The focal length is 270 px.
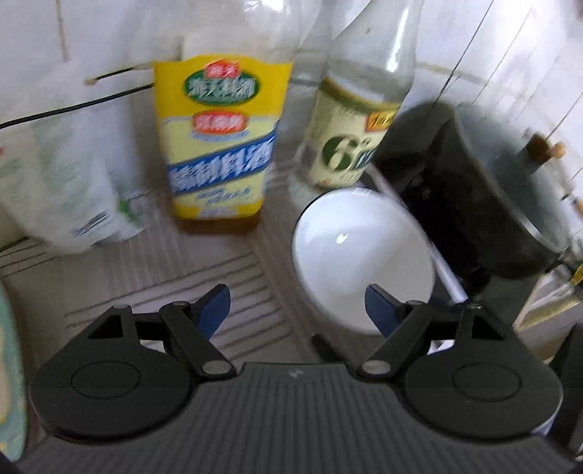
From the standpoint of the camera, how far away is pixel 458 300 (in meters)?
0.256

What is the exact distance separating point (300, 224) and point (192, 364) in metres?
0.137

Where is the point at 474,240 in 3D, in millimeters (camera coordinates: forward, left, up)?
(262, -206, -7)

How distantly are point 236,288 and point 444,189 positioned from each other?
10.27 inches

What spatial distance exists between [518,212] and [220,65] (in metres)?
0.284

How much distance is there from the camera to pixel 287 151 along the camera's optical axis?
29.0 cm

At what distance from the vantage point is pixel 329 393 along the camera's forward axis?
0.170 feet

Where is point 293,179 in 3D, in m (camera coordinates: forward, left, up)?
(0.256, 0.001, 0.052)

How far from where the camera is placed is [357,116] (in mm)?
169

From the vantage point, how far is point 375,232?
0.757 ft

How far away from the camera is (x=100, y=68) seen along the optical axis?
0.392 feet

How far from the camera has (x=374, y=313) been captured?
117 millimetres

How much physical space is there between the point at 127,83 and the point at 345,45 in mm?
150

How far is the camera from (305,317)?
8.44 inches

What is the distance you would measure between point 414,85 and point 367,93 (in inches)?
7.90

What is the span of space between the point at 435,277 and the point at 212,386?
271mm

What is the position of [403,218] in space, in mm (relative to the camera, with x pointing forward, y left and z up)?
(218, -92, 13)

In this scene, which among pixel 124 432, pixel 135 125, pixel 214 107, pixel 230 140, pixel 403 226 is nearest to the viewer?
pixel 124 432

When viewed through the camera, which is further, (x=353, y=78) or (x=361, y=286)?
(x=361, y=286)

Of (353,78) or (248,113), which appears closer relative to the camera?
(248,113)

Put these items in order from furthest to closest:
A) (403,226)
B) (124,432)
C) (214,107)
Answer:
(403,226) → (214,107) → (124,432)

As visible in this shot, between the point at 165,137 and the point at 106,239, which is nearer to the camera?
the point at 165,137

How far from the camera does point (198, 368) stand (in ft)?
0.198
